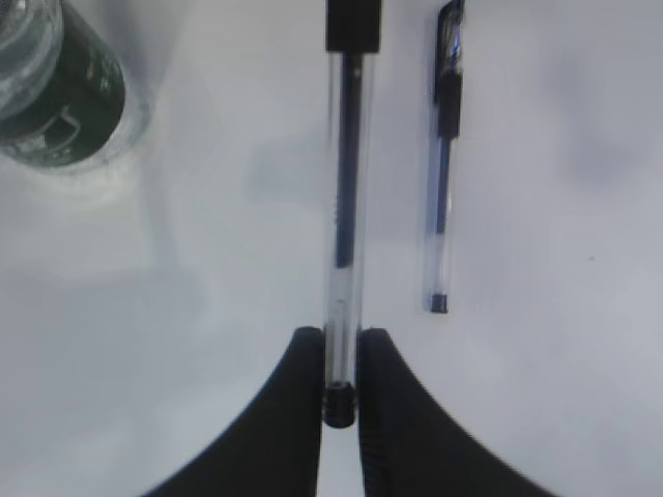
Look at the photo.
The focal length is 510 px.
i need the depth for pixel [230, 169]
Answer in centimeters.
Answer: Close to 24.3cm.
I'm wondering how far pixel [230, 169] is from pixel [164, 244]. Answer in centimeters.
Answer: The distance is about 4.7cm.
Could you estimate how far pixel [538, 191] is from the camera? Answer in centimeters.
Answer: I'd say 25.0cm.
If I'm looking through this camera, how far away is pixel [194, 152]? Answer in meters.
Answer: 0.243m.
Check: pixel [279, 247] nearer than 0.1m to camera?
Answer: no
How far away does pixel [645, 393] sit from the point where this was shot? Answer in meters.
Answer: I'd say 0.243m.
